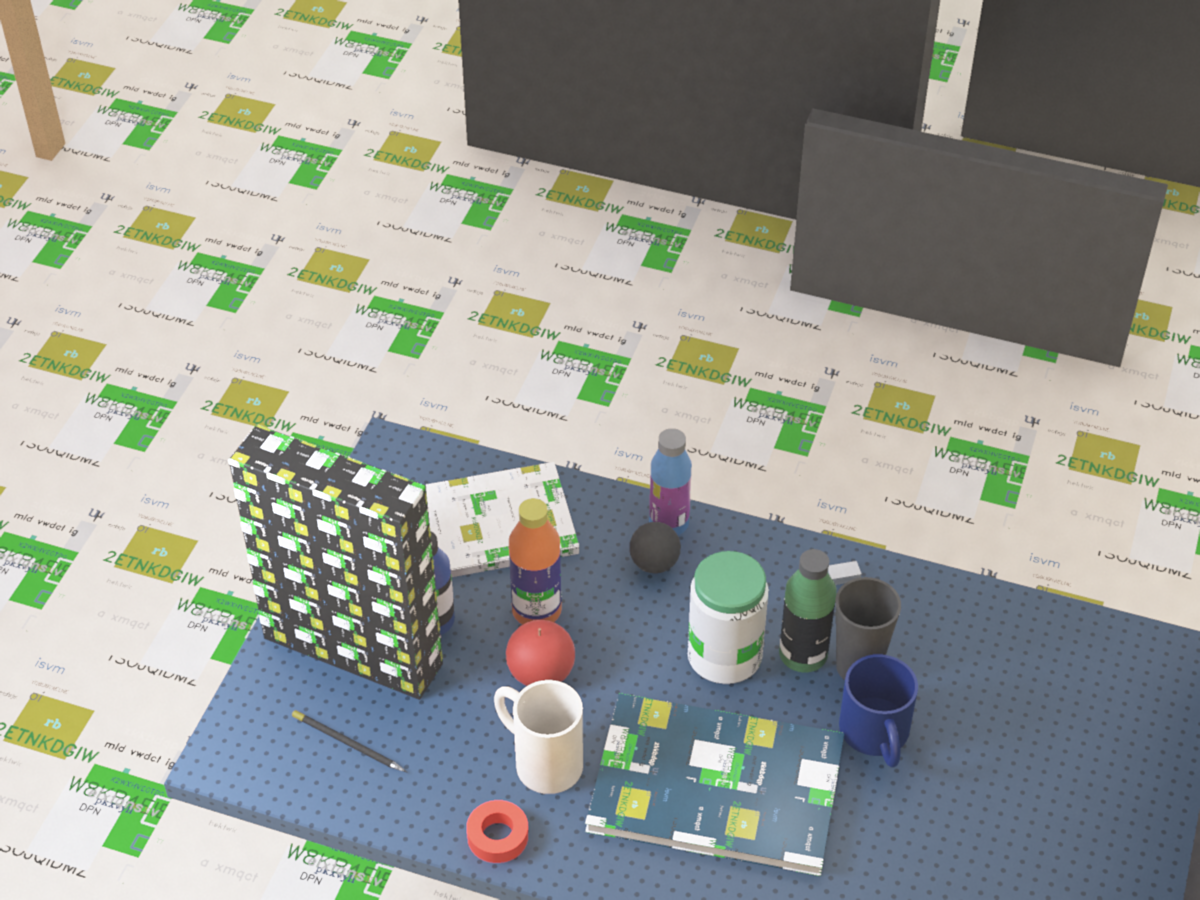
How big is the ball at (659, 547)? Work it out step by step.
Real size ≈ 5.6 cm
Opposite edges: (629, 547), (680, 547)
Size in the image = 680 − 629 = 51 px
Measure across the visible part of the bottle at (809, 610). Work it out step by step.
Real size ≈ 5.2 cm
Opposite edges: (783, 607), (833, 613)
Size in the image = √((833 − 783)² + (613 − 607)²) = 50 px
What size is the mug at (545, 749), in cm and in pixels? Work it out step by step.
Real size ≈ 11.5 cm
Opposite edges: (535, 683), (552, 793)
Size in the image = √((552 − 535)² + (793 − 683)²) = 111 px
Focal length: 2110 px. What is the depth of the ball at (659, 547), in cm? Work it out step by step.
Depth = focal length × real size ÷ size in the image = 2110 × 5.6 ÷ 51 = 231.7 cm
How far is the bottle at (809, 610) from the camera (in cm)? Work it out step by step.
Depth = focal length × real size ÷ size in the image = 2110 × 5.2 ÷ 50 = 219.4 cm
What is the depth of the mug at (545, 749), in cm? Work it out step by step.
Depth = focal length × real size ÷ size in the image = 2110 × 11.5 ÷ 111 = 218.6 cm
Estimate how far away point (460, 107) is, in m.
3.883
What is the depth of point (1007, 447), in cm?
332.1
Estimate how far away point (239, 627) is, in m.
3.086
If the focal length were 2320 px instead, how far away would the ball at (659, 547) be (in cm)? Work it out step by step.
Depth = focal length × real size ÷ size in the image = 2320 × 5.6 ÷ 51 = 254.7 cm
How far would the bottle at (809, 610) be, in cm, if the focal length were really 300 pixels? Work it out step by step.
Depth = focal length × real size ÷ size in the image = 300 × 5.2 ÷ 50 = 31.2 cm
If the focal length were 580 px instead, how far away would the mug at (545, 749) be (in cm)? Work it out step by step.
Depth = focal length × real size ÷ size in the image = 580 × 11.5 ÷ 111 = 60.1 cm
